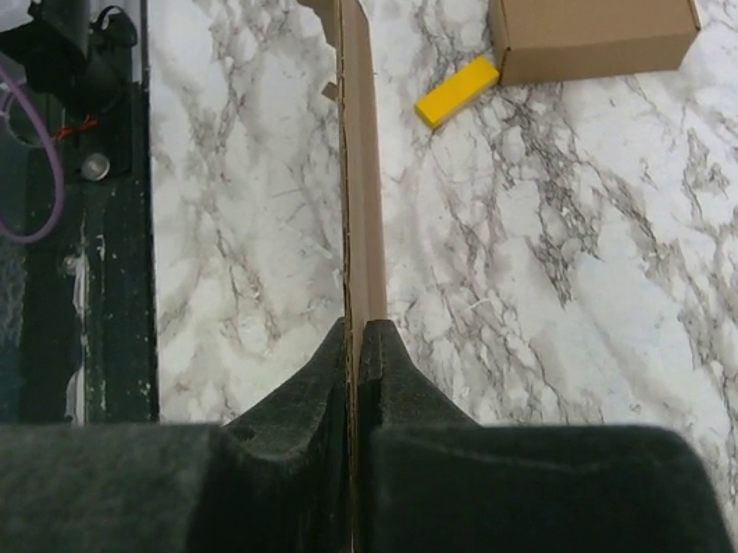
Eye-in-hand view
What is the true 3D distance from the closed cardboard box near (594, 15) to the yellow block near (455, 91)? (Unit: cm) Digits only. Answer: 14.5
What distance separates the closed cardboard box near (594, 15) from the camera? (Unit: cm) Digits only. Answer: 49.6
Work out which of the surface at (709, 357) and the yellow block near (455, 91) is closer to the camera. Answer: surface at (709, 357)
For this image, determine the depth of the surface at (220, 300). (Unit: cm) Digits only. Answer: 52.3
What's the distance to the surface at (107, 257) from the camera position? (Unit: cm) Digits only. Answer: 54.6
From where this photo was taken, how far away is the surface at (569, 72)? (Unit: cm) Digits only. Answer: 52.6
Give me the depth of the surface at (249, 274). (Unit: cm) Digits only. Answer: 52.6
